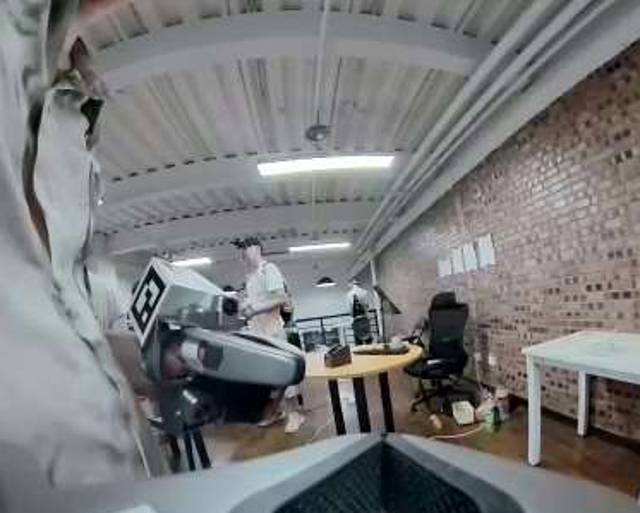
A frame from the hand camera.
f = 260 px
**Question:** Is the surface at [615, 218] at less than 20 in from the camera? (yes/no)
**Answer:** No

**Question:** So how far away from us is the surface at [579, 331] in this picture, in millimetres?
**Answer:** About 1089 mm

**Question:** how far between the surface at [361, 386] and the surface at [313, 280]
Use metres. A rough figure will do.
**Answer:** About 3.90 m

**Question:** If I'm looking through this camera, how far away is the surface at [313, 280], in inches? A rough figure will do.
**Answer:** About 211 in

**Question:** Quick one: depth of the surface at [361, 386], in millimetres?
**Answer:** About 1493 mm

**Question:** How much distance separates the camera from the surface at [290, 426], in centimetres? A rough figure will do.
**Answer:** About 217 cm

